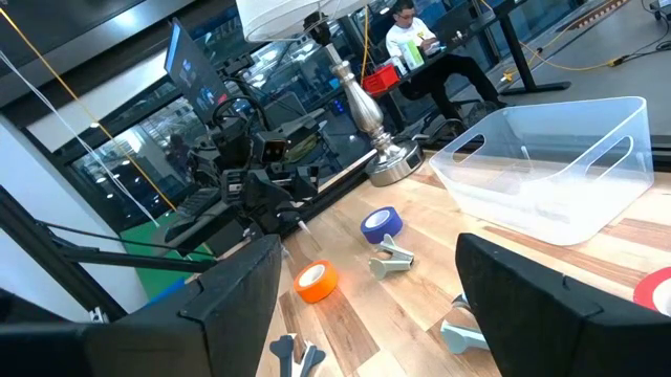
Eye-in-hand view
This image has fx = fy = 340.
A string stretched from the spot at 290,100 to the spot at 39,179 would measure 2.34 metres.
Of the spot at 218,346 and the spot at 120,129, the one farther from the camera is the spot at 120,129.
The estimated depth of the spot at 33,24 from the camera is 2.90 metres.
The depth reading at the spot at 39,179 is 2.88 metres.
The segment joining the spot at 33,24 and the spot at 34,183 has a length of 1.38 metres.
